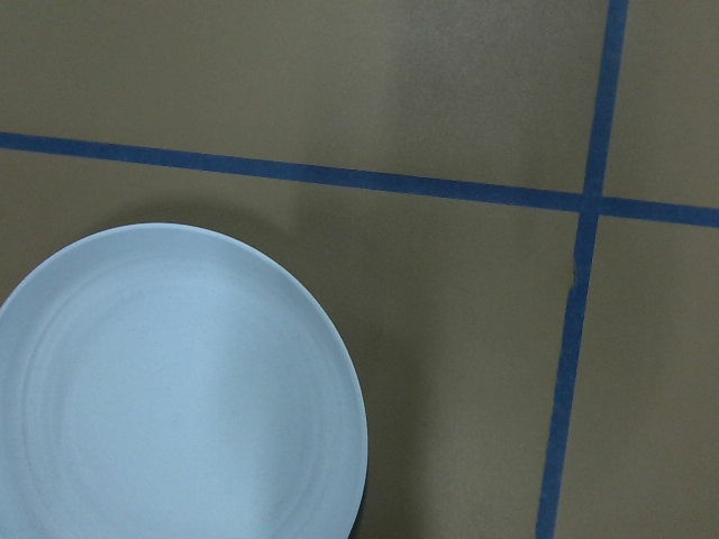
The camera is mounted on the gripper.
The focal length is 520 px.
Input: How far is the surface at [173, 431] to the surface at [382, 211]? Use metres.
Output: 0.173 meters
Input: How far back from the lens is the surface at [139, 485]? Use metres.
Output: 0.297 meters
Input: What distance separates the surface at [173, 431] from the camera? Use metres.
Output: 0.297 meters
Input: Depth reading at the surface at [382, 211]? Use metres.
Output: 0.289 meters
